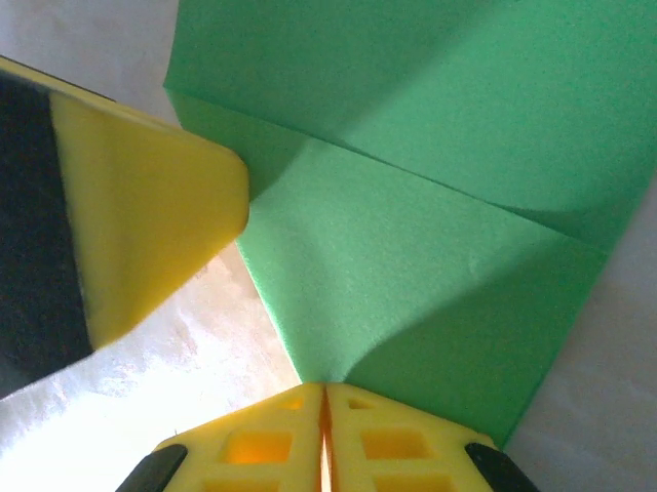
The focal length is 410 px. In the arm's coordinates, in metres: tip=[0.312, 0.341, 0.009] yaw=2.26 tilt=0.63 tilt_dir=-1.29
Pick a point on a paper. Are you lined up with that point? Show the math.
Paper: at (431, 256)
Where the gripper would land if lowered straight down: (331, 402)
Gap right in the image ≈ 0.022 m
Gap up in the image ≈ 0.038 m
Image right, in the arm's axes = (cos(yaw), sin(yaw)) = (cos(2.26), sin(2.26)) = (-0.636, 0.772)
Image up, in the arm's axes = (-sin(yaw), cos(yaw)) = (-0.772, -0.636)
Move = gap right × image right + gap up × image up = 0.022 × (-0.636, 0.772) + 0.038 × (-0.772, -0.636) = (-0.043, -0.007) m
Target = tip + move = (0.312, 0.341) + (-0.043, -0.007) = (0.269, 0.334) m
Distance to move = √((-0.043)² + (-0.007)²) = 0.044 m
Lined up (within 0.02 m)? 0.044 ≥ 0.02, so no
